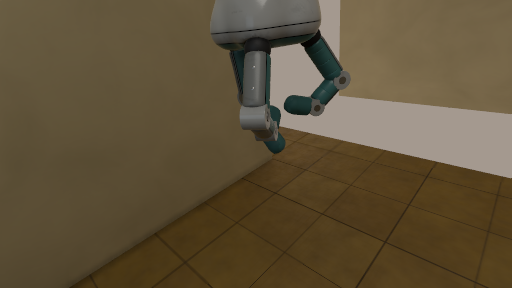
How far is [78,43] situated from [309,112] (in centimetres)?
100.8

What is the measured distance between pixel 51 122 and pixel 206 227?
2.561ft

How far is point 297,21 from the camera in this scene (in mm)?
181

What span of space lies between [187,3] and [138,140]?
0.644m

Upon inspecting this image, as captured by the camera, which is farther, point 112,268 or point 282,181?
point 282,181

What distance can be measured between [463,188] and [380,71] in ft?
5.221

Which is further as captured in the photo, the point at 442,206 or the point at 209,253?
the point at 442,206

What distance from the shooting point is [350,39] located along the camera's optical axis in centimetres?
271.0

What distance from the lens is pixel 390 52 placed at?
8.202 feet

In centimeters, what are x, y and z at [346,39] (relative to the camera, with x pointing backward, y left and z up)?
(-273.8, -93.2, 107.6)

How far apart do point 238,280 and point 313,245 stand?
0.345 metres

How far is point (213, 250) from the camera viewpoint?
1.178 metres

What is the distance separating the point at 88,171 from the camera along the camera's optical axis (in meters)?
1.044

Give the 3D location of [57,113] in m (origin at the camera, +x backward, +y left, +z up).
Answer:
(-0.932, 0.695, 0.107)

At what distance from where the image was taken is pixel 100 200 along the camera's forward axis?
1100mm

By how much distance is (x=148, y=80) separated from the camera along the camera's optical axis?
1134mm

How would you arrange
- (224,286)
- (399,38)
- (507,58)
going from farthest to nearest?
(399,38), (507,58), (224,286)

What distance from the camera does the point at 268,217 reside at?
4.365 feet

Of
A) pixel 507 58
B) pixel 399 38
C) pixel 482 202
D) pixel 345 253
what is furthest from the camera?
pixel 399 38

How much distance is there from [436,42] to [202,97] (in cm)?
208.3

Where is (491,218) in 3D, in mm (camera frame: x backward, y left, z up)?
(-1158, -1026, -324)

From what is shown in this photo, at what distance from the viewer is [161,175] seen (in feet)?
4.192

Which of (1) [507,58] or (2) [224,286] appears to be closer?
(2) [224,286]
